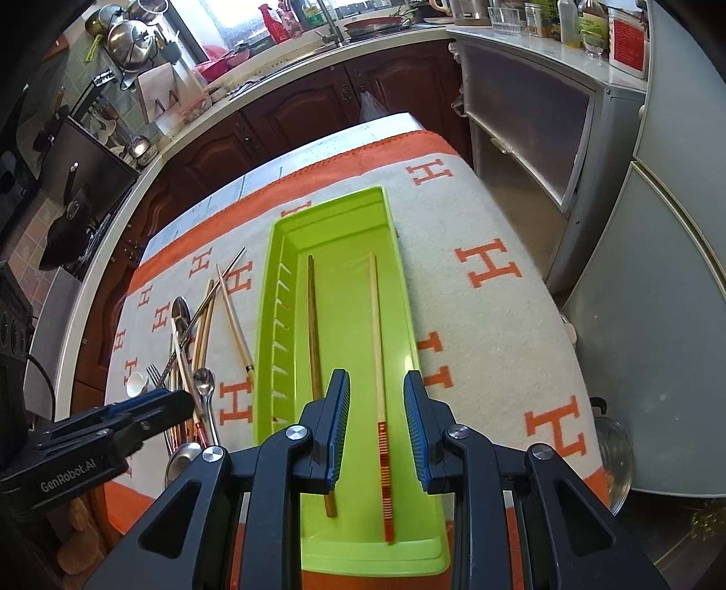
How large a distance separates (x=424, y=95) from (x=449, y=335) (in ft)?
3.09

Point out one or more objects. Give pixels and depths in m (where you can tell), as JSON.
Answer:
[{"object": "fridge", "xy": [658, 272]}, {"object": "lime green tray", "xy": [282, 254], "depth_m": 0.252}, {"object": "grey cabinet", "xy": [536, 118], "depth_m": 0.436}]

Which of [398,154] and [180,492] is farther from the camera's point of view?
[398,154]

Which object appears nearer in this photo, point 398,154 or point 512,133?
point 398,154

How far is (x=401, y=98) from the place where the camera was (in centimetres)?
74.4

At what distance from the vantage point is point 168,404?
113 millimetres

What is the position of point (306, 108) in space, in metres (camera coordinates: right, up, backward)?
(-0.228, 0.673, -0.717)

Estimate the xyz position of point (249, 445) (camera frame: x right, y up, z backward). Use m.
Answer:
(-0.114, -0.121, -0.212)

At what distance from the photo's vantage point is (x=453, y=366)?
198mm

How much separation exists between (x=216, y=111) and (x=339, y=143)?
2.139ft

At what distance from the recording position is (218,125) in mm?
671

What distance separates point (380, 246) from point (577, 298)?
1.984ft

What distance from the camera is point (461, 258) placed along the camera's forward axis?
0.781ft

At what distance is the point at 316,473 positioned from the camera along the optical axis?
0.07 m

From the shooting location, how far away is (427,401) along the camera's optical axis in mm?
96

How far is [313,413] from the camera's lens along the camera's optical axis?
0.09 meters

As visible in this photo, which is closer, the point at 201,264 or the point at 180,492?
the point at 180,492

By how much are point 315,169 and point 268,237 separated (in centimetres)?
13.6
